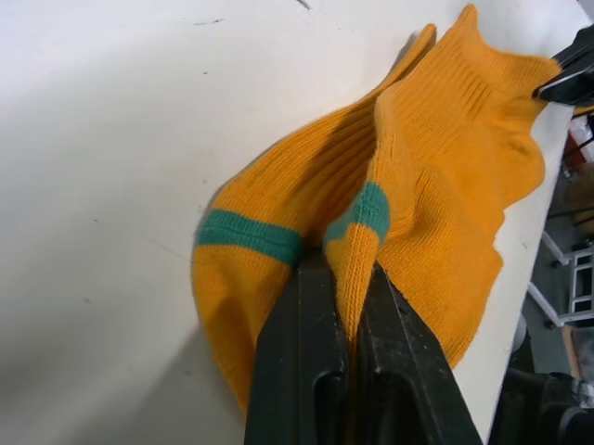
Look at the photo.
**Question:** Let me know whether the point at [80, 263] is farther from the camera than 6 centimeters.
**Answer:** Yes.

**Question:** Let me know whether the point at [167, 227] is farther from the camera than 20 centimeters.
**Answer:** No.

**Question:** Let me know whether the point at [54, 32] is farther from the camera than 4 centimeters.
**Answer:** Yes.

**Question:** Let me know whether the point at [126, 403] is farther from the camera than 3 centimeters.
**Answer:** Yes.

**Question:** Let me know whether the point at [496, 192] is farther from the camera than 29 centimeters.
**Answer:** No.

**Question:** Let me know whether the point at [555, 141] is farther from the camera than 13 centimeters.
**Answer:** Yes.

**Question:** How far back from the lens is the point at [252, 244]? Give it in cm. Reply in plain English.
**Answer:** Estimated at 8.8 centimeters.

